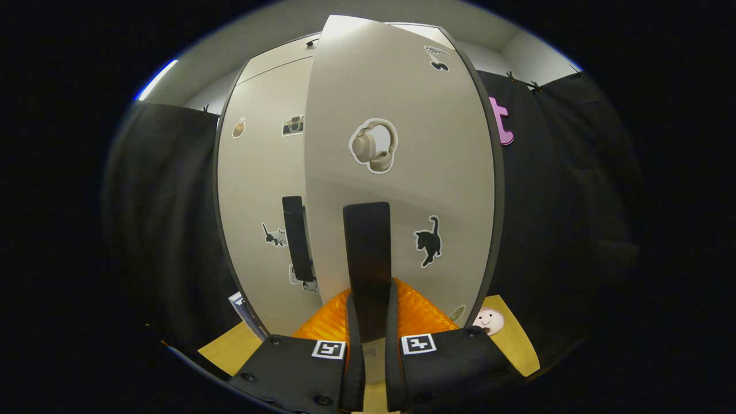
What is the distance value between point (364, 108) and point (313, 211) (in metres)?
0.095

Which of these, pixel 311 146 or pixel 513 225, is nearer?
pixel 311 146

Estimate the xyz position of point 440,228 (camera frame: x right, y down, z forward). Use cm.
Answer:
(6.1, 1.6, 14.8)

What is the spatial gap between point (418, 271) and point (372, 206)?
0.080m

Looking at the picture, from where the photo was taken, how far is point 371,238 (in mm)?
121

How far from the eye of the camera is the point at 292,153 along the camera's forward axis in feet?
0.513

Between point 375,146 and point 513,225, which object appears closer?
point 375,146

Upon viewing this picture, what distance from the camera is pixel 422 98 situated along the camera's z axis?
0.130 m

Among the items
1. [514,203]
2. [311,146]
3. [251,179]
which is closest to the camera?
[311,146]

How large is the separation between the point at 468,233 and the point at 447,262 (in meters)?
0.037

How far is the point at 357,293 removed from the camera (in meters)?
0.118

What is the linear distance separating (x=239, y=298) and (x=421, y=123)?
1.289ft

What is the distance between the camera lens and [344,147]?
0.397 ft

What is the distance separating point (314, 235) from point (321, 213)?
1.8cm

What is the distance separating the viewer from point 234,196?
0.171 m

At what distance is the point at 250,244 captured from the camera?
181 millimetres

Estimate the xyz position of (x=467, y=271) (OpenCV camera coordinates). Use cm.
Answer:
(10.2, 7.0, 16.1)

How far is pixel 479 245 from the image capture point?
0.159 m

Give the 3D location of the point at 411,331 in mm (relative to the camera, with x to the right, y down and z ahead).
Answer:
(22, 71, 75)

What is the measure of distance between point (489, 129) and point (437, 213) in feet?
0.400

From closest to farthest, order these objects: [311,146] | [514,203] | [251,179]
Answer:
[311,146] → [251,179] → [514,203]

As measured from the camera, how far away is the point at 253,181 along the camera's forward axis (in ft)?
0.539

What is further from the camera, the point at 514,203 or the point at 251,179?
the point at 514,203
